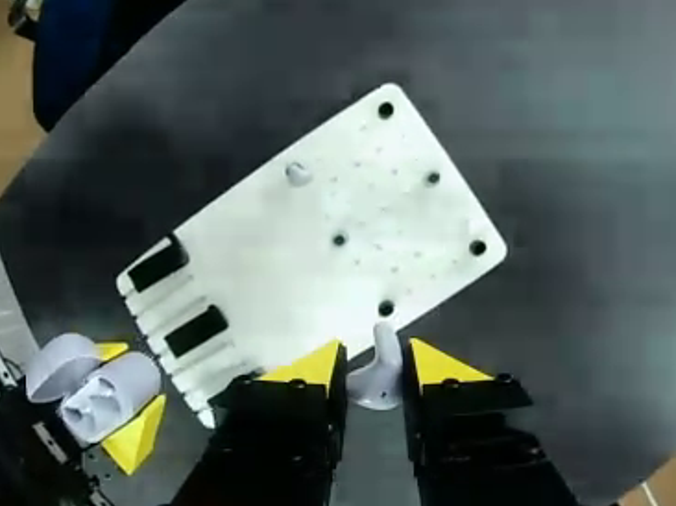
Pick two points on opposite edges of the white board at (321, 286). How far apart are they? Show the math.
Actual size ≈ 15.8 cm
Endpoints: (249, 178), (364, 350)
Size in pixels = √((364 − 249)² + (350 − 178)²) = 207 px
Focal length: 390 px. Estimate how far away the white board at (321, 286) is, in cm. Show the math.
Depth = focal length × actual size ÷ size in pixels = 390 × 15.8 ÷ 207 = 29.8 cm
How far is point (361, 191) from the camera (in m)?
0.29
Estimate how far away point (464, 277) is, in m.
0.28
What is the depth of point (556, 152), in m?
0.29
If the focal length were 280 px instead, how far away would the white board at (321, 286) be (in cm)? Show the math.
Depth = focal length × actual size ÷ size in pixels = 280 × 15.8 ÷ 207 = 21.4 cm
